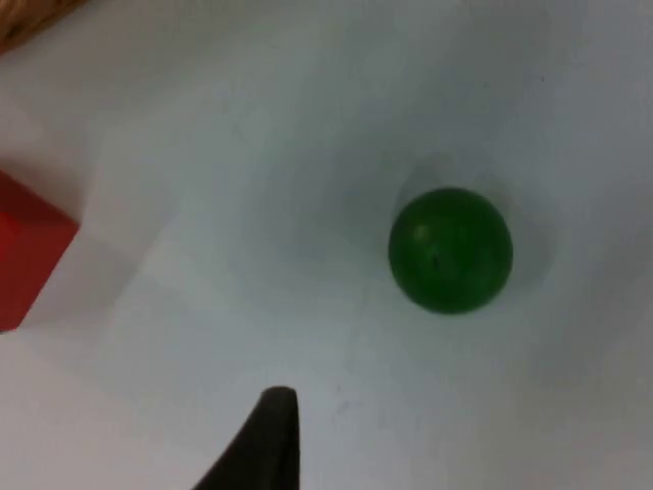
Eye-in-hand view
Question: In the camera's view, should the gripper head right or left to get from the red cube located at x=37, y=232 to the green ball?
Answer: Right.

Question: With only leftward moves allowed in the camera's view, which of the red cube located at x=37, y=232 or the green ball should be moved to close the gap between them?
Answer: The green ball.

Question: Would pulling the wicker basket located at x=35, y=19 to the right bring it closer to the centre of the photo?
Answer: Yes.

